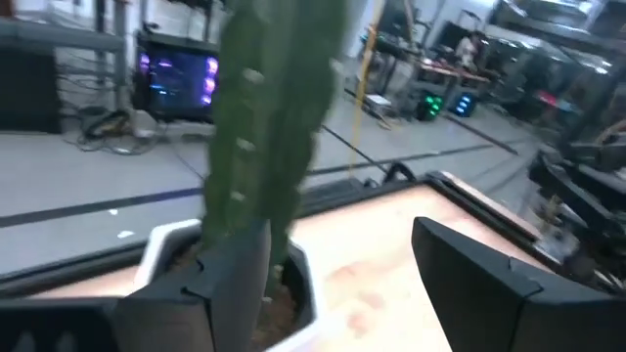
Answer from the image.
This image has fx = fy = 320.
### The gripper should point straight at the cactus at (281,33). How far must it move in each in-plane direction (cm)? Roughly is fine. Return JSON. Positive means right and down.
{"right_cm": -2, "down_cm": -7}

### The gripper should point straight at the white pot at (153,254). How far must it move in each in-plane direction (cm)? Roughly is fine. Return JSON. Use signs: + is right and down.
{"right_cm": -13, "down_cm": 7}

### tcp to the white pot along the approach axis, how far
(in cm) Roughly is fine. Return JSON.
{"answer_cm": 10}

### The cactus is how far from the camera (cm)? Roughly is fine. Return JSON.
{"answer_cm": 13}

